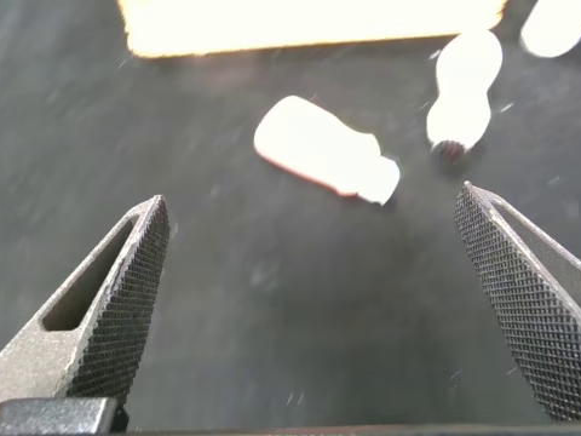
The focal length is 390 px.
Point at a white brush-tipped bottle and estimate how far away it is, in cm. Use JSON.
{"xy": [470, 61], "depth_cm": 35.0}
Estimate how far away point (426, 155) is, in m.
0.332
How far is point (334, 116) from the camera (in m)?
0.356
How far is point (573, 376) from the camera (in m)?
0.074
